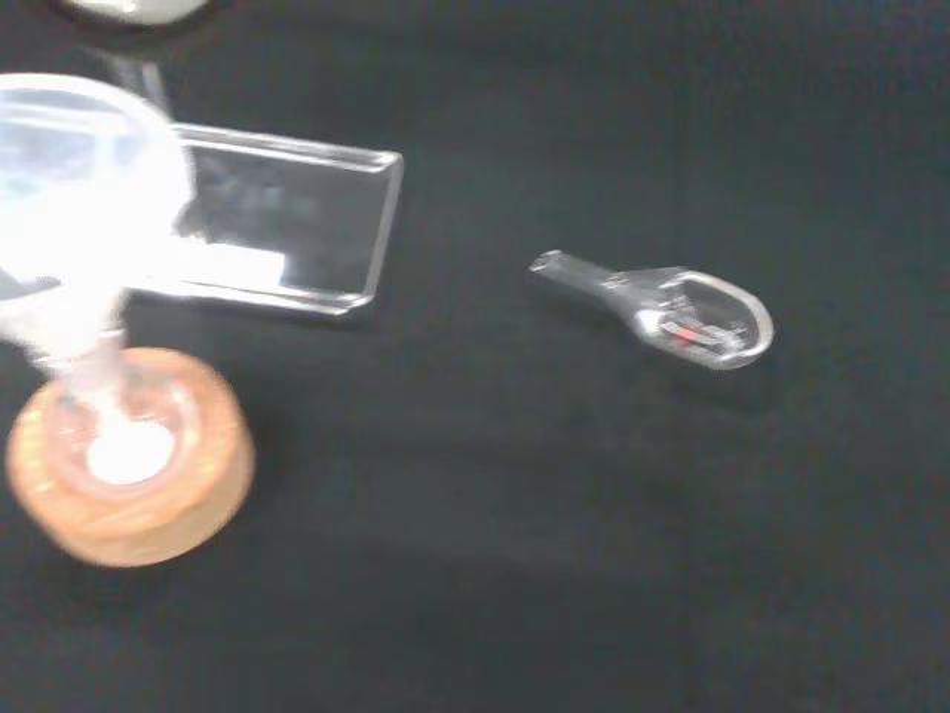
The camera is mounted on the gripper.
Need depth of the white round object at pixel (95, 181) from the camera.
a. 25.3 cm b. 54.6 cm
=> a
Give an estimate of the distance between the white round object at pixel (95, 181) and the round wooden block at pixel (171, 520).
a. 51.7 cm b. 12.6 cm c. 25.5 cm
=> b
